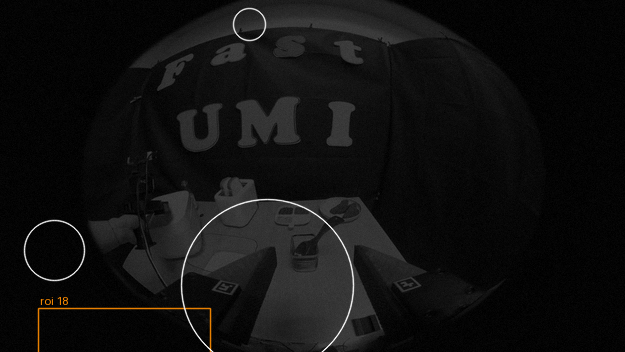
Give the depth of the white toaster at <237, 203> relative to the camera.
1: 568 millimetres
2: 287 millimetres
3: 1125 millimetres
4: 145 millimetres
1
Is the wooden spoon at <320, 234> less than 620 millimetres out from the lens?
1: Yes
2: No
1
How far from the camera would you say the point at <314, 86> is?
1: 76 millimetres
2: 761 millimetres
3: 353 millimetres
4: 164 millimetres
2
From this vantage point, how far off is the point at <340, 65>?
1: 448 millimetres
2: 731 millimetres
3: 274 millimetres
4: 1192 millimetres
2
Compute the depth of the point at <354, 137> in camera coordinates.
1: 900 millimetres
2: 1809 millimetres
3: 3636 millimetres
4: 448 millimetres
1
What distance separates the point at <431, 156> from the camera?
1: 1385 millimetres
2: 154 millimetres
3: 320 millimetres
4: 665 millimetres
4
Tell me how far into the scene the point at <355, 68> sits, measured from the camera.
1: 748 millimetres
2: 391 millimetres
1
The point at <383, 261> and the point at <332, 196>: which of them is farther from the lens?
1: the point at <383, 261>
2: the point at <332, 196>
2
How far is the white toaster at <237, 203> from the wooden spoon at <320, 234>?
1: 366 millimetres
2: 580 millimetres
1
